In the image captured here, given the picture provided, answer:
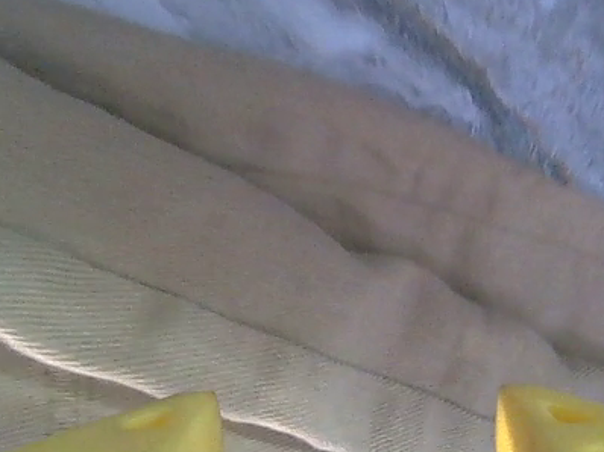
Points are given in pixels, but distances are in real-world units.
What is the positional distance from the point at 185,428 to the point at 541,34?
0.17 m

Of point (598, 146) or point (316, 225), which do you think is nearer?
point (316, 225)

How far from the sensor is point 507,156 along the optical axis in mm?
191

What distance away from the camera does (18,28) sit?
0.445 feet

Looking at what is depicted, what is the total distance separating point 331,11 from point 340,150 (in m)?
0.04

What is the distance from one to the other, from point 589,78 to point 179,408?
0.18 m

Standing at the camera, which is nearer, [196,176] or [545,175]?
[196,176]

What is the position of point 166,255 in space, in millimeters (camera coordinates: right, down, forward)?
(-31, 7, 139)

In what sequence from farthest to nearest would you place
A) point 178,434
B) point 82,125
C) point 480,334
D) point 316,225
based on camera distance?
point 480,334, point 316,225, point 82,125, point 178,434

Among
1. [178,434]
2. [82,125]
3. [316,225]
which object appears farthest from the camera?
[316,225]

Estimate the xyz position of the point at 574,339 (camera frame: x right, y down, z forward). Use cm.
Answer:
(10.1, 4.2, 21.4)

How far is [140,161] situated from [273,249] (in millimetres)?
39

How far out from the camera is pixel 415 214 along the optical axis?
184mm

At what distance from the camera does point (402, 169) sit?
179mm

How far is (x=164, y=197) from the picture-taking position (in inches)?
5.51

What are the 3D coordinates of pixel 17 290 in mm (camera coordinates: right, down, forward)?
(-58, 13, 125)

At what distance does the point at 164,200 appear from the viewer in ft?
0.46

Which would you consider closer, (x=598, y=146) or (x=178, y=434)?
(x=178, y=434)

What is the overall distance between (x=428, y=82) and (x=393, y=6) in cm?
2.5

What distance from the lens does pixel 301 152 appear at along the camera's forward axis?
16.8 centimetres

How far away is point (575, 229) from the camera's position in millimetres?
206

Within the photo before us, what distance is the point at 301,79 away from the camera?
16.4 cm
